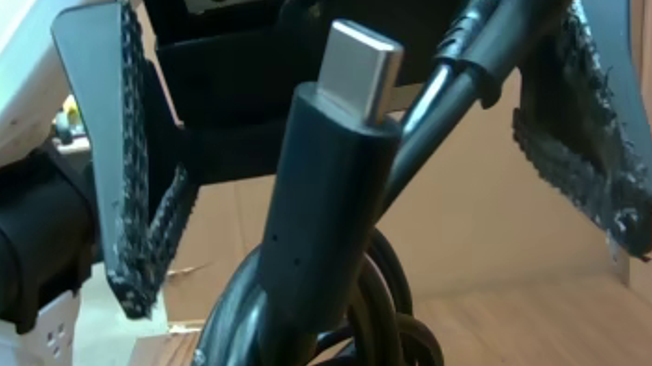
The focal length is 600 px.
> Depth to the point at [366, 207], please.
Approximately 7.0 centimetres.
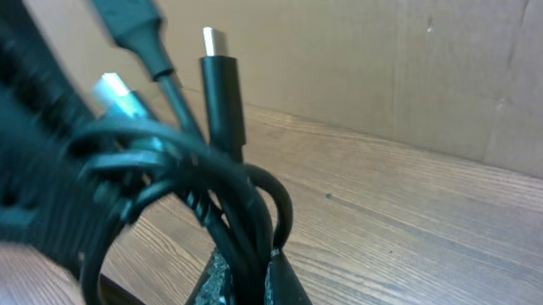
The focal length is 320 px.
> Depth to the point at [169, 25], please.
Approximately 82.7 centimetres.
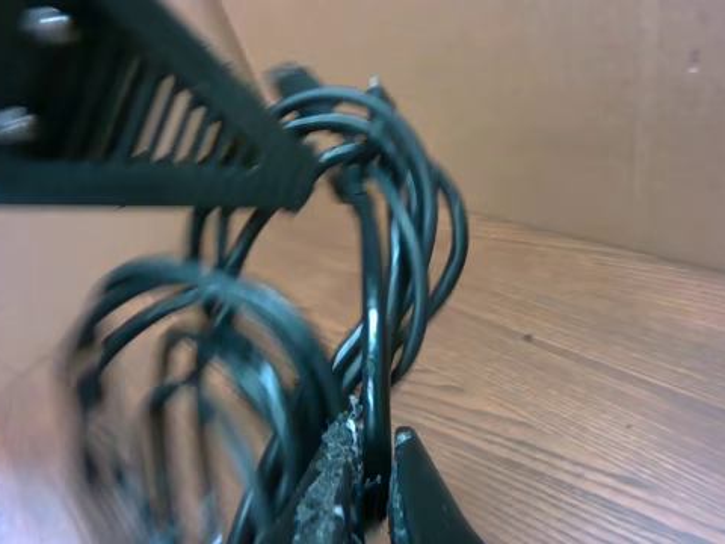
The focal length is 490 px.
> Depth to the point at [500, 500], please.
Approximately 42.1 centimetres.
